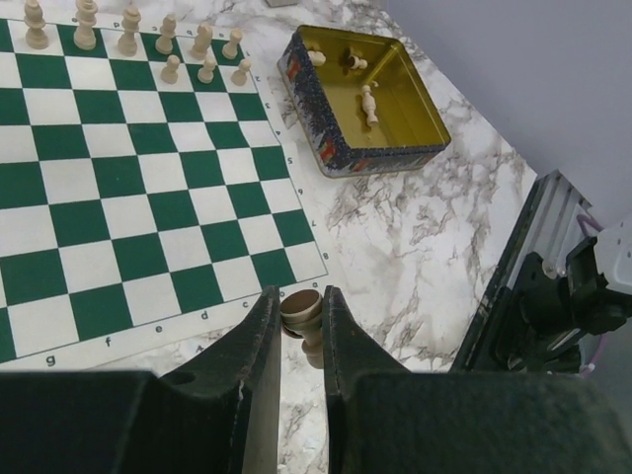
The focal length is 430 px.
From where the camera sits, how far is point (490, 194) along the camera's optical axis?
0.624 m

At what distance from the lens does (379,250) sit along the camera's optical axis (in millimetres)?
476

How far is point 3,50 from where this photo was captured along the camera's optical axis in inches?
14.48

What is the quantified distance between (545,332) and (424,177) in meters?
0.244

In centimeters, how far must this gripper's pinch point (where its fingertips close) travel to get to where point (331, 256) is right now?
29.2

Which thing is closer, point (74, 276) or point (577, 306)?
point (74, 276)

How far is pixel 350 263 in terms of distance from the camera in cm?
45.0

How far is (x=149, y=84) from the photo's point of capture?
1.385 ft

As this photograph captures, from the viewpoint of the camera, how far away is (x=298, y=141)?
485mm

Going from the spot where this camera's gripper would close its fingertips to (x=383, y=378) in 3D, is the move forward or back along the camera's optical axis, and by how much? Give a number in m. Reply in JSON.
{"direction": "back", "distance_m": 0.115}

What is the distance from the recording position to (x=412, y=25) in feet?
2.353

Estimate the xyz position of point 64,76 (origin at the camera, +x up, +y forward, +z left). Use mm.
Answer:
(143, 384, 224)

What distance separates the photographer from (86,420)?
0.032 meters

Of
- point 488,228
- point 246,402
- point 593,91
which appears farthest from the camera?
point 593,91

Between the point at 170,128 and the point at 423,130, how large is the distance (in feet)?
1.056

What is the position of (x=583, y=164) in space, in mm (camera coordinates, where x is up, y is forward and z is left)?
(121, 702, -447)

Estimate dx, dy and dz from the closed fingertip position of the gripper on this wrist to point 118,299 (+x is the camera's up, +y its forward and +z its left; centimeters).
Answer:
(-2.8, 18.1, 14.7)

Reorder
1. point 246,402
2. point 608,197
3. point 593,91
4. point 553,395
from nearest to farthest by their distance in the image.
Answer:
point 553,395 < point 246,402 < point 593,91 < point 608,197

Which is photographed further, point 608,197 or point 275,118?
point 608,197

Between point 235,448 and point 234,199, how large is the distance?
0.367 m

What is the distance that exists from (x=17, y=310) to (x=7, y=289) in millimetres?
17

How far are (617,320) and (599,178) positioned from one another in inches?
14.48

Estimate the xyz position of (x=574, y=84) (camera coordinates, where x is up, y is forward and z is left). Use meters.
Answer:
(0.232, 0.639, -0.393)

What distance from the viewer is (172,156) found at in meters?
0.400

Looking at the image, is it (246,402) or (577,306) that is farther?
(577,306)

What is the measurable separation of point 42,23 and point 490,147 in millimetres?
599

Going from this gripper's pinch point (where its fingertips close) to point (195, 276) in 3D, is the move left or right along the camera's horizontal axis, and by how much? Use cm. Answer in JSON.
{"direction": "left", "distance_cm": 9.8}
